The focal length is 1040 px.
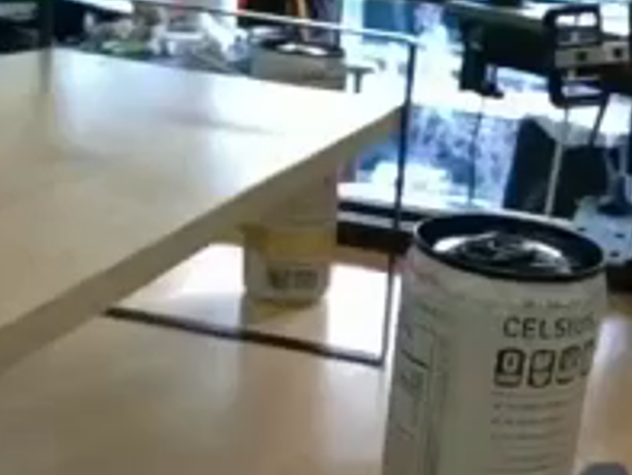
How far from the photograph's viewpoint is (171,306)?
25.58 inches

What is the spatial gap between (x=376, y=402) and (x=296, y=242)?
149 mm

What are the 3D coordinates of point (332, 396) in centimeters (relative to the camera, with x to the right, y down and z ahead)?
(1.0, 8.3, 54.4)

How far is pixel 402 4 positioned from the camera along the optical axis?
353.8cm

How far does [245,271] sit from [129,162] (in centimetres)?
30.3

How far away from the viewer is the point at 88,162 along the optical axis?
378mm

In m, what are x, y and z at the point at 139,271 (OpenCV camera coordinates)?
(-0.045, 0.010, 0.294)

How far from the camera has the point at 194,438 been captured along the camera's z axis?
0.495 meters

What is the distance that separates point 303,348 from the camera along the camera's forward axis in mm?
603

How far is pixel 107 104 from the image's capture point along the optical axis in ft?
1.540

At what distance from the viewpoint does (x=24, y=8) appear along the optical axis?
229.0 cm

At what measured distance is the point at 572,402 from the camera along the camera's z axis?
27.7 centimetres

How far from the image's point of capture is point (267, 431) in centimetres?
50.2

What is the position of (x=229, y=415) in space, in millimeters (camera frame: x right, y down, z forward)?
(-40, 87, 519)
